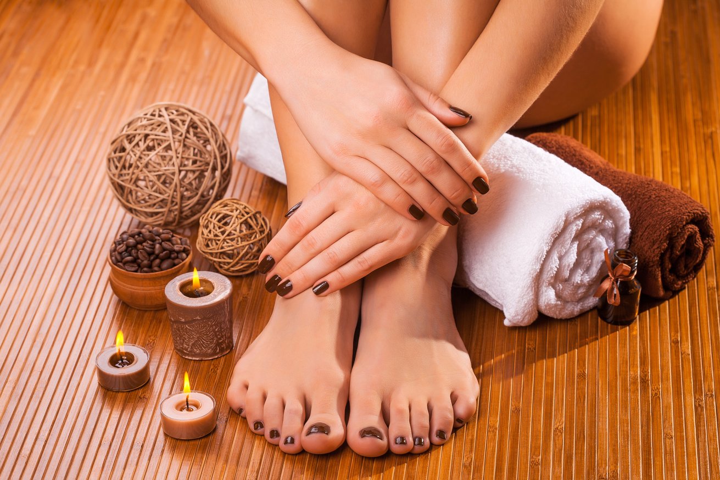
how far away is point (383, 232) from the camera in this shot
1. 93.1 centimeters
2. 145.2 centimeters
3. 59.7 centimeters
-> 1.
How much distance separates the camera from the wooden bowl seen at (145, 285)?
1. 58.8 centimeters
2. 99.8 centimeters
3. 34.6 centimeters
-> 2.
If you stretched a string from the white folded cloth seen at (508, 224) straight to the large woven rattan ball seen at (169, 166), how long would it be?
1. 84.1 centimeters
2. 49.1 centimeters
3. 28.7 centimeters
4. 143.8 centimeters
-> 3.
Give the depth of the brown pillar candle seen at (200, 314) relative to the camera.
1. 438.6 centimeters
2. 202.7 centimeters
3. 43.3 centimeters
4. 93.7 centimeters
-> 4.
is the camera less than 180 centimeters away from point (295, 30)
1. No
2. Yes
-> 2.
